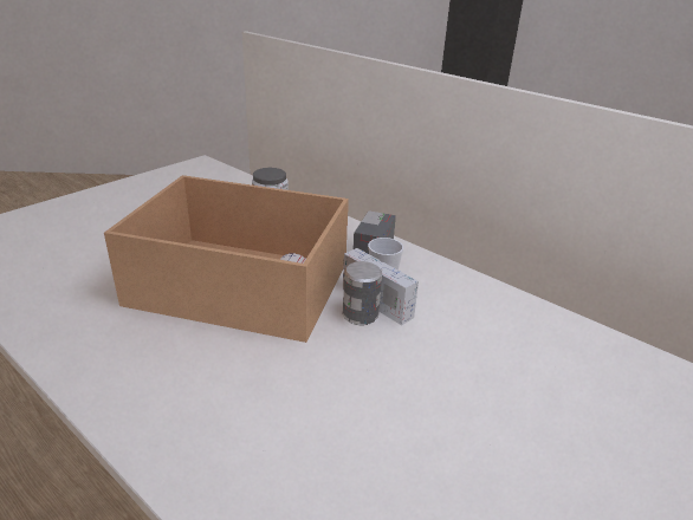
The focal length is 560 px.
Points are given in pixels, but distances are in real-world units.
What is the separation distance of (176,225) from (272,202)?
0.23 m

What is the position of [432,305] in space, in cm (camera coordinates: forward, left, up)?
(117.9, -18.2, -9.7)

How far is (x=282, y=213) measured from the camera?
4.177ft

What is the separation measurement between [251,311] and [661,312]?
0.92 metres

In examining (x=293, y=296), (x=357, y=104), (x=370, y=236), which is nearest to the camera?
(x=293, y=296)

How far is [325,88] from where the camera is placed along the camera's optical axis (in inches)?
66.20

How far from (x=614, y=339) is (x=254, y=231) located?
0.81 metres

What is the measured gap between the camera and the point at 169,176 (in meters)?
1.72

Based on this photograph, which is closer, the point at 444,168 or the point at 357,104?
the point at 444,168

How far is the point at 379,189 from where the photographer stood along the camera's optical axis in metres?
1.69

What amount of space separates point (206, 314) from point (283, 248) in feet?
0.97

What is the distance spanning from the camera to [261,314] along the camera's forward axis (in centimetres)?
105.2

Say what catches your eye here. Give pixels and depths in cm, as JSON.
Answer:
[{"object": "can", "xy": [362, 292], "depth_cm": 106.5}]

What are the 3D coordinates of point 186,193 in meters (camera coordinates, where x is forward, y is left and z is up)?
(1.312, 0.377, 0.157)

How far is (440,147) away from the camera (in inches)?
58.48

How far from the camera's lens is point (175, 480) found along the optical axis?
78.6 centimetres

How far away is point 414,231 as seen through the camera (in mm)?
1653

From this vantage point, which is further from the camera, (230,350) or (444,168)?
(444,168)
